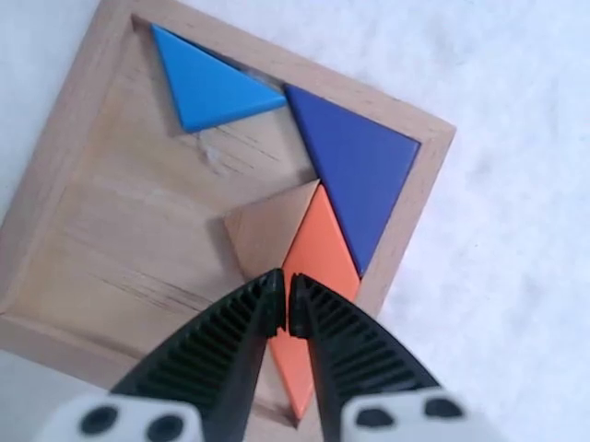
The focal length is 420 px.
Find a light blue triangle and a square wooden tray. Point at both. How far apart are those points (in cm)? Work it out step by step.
Light blue triangle: pixel (206, 84), depth ≈ 13.3 cm
Square wooden tray: pixel (370, 102), depth ≈ 13.7 cm
Gap in the image plane ≈ 5.3 cm
Depth gap = 13.7 − 13.3 = 0.4 cm
Total distance = √(gap in the image plane² + depth gap²) = √(5.3² + 0.4²) = 5.3 cm
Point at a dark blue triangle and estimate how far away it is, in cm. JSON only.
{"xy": [359, 174], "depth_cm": 13.7}
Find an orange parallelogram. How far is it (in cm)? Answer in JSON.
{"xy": [318, 248], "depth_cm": 13.6}
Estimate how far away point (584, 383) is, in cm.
15.2
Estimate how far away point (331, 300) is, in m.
0.11
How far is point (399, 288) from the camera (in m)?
0.15
